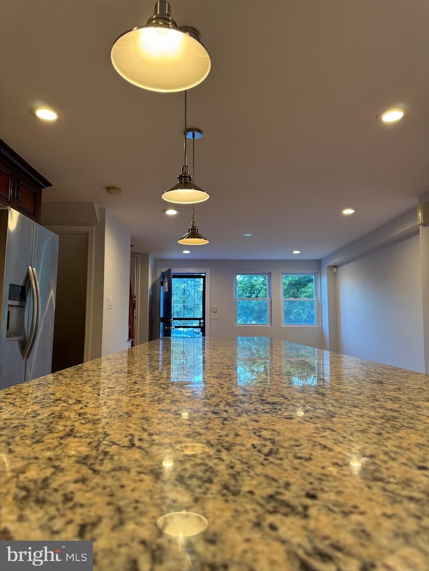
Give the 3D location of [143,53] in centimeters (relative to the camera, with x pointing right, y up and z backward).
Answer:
(-19, 63, -100)

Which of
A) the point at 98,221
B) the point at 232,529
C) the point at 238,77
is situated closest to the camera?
the point at 232,529

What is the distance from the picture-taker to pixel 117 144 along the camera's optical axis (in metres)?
2.44

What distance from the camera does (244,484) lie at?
0.39 m

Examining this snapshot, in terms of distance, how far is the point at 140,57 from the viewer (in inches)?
39.6

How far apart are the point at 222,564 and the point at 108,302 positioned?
390 cm

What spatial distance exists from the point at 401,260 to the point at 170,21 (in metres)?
4.24

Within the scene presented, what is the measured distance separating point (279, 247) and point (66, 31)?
478cm

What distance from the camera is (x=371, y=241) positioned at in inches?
193

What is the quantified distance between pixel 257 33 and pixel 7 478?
5.52 ft

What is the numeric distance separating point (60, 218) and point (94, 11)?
2.64m

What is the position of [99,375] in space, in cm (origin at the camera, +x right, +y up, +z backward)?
(-34, -27, -110)

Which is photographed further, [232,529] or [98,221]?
[98,221]

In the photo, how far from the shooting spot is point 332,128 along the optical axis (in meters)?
2.22

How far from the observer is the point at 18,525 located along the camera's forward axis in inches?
12.4

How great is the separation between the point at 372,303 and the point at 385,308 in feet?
1.29

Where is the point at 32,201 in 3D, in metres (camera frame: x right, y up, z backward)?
(-1.45, 0.67, -2.93)

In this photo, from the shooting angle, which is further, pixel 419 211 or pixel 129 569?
pixel 419 211

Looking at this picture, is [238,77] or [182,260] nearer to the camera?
[238,77]

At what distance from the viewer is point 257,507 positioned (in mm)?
344

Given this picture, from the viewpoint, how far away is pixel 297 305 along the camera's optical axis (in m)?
7.40

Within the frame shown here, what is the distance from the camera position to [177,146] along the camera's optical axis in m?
2.46

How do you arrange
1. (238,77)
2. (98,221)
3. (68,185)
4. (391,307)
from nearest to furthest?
(238,77)
(68,185)
(98,221)
(391,307)
